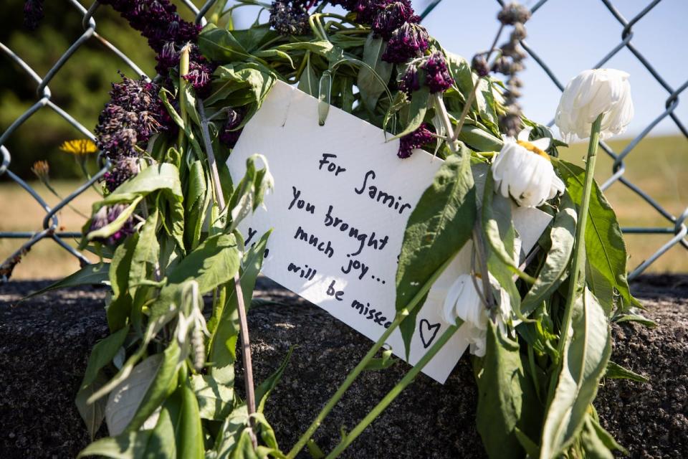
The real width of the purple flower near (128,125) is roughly 40 millimeters.
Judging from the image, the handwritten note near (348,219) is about 203 millimeters long.
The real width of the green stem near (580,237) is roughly 5 millimeters.
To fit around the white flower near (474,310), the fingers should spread 38 millimeters.
